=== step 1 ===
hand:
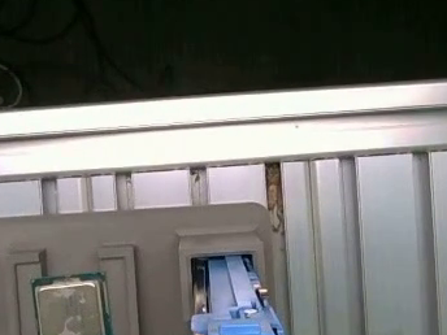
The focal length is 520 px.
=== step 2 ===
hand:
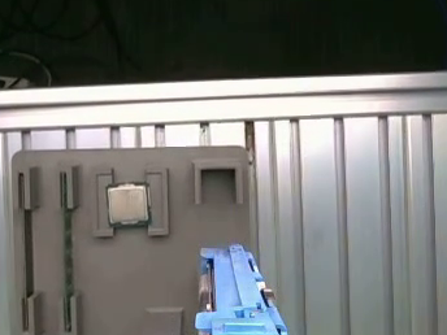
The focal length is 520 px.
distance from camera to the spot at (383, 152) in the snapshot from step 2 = 46.6 cm
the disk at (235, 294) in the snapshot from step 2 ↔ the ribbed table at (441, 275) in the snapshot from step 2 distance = 35.4 cm
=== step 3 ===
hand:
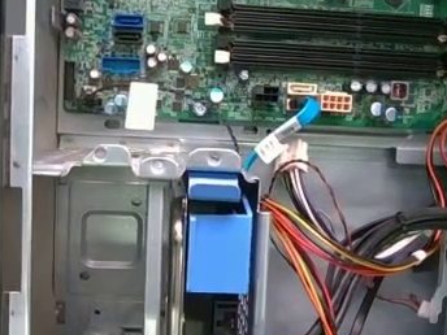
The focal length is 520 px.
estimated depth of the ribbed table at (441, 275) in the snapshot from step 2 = 47.1 cm
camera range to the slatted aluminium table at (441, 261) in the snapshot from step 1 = 28.2 cm
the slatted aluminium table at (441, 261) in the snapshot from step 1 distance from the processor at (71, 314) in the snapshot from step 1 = 19.7 cm
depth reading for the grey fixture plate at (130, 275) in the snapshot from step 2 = 44.8 cm
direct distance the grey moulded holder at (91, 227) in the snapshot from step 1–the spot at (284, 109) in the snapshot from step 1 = 11.9 cm
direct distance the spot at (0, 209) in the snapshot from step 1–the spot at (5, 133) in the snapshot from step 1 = 4.1 cm
